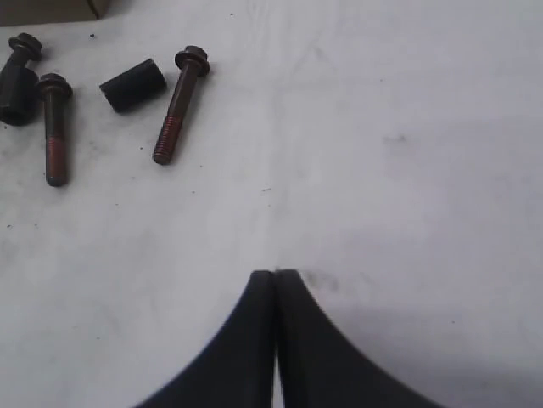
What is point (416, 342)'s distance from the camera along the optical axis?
0.16 m

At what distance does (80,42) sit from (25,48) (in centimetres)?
3.4

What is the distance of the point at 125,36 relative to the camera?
0.931 feet

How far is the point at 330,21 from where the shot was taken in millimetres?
262

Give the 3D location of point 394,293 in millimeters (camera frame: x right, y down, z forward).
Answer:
(50, 44, 170)

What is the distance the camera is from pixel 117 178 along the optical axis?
0.726ft

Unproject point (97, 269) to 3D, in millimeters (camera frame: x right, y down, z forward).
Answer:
(-81, 39, 195)

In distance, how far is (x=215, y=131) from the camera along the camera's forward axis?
229mm

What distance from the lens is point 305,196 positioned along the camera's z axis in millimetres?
199

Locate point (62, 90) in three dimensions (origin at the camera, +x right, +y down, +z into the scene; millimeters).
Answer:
(-127, -58, 254)

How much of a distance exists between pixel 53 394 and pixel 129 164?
111mm

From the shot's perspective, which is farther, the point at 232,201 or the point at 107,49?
the point at 107,49

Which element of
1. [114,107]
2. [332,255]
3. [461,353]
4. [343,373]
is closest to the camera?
[343,373]

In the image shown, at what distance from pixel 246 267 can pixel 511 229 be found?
0.11 m

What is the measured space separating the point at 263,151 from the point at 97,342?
11.6 cm

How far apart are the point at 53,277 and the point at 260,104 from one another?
0.14 m

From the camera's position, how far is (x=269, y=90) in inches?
9.40

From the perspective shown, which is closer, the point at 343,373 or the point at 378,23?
the point at 343,373

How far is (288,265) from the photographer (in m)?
0.18

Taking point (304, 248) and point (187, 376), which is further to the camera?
point (304, 248)

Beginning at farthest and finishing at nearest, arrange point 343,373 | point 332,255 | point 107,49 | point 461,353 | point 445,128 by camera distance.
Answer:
point 107,49 → point 445,128 → point 332,255 → point 461,353 → point 343,373

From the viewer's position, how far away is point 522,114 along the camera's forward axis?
206 millimetres

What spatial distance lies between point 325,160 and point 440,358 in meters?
0.10
